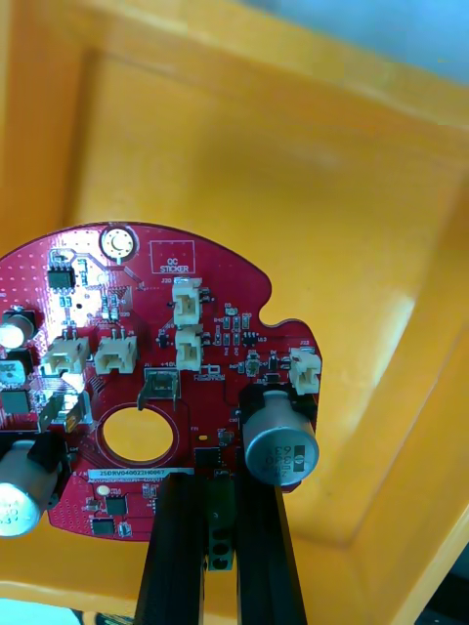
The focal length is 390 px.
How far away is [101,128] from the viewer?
0.21 m

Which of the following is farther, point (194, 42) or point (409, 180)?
point (409, 180)

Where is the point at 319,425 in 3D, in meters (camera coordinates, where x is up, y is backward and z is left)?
(-0.088, -0.276, -0.068)

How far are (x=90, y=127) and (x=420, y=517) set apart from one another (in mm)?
317

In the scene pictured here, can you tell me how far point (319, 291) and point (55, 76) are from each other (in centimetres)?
18.2

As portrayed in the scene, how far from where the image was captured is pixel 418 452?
0.27 metres

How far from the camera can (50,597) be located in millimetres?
240

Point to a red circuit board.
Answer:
(147, 322)

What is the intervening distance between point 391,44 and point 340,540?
0.35 metres

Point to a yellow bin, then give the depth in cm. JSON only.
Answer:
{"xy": [322, 146], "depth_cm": 21.4}

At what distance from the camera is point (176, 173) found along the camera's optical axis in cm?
21.7

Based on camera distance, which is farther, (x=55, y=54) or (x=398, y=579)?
(x=398, y=579)

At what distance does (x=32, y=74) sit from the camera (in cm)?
16.1

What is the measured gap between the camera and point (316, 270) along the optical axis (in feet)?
0.78

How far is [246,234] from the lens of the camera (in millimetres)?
229

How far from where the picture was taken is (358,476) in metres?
0.29

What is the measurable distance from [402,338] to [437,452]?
0.265 ft

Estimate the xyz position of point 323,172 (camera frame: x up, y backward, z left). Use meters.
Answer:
(0.075, -0.218, -0.056)

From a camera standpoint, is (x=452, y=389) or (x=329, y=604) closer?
(x=452, y=389)
